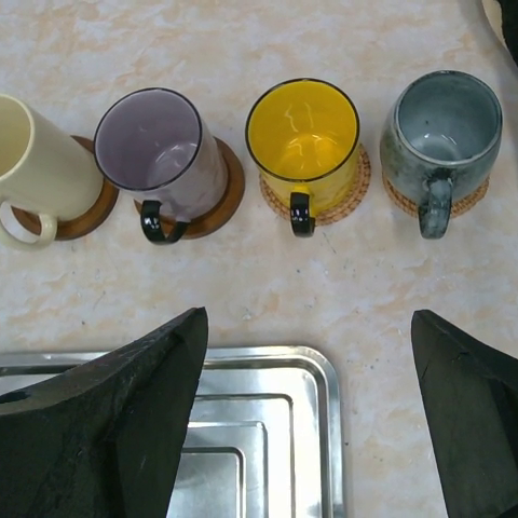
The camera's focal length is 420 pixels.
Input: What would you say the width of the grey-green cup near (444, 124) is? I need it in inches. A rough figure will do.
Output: roughly 4 inches
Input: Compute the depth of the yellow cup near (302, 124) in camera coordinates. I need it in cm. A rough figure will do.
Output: roughly 38 centimetres
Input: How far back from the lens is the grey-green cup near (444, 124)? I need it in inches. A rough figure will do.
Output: roughly 15 inches
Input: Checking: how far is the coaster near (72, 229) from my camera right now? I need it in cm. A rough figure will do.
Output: roughly 41 centimetres
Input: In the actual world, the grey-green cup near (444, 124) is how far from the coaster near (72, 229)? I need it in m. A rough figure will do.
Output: roughly 0.36 metres
